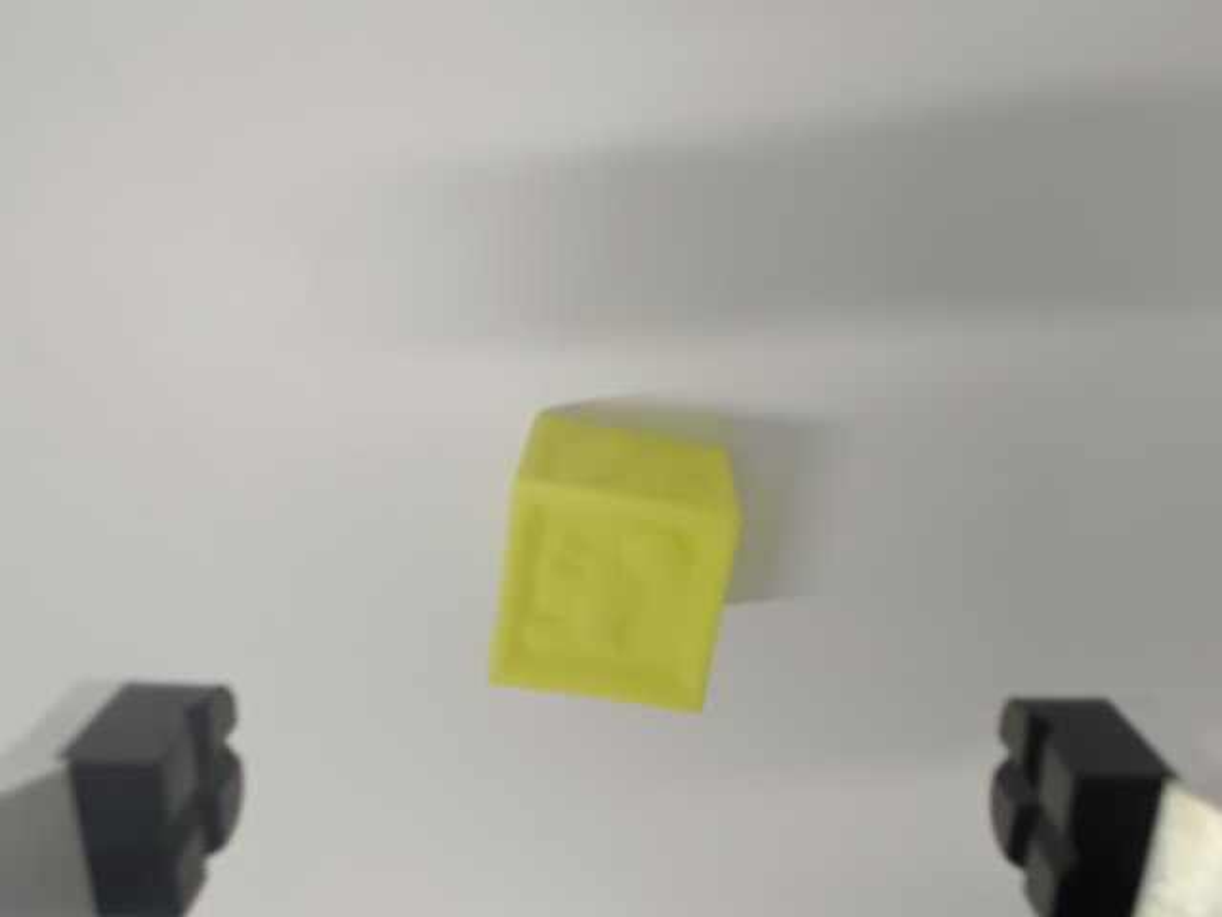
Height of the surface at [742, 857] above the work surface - 0.0 inches
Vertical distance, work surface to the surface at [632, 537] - 2.2 inches
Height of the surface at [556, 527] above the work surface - 2.3 inches
